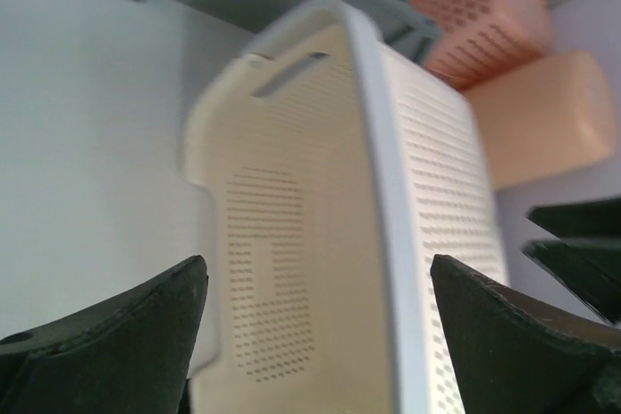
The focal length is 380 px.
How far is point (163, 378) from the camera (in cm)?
10.6
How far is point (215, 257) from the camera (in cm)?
43.5
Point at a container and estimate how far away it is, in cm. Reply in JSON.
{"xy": [336, 158], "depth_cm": 57.9}
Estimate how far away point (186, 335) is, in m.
0.125
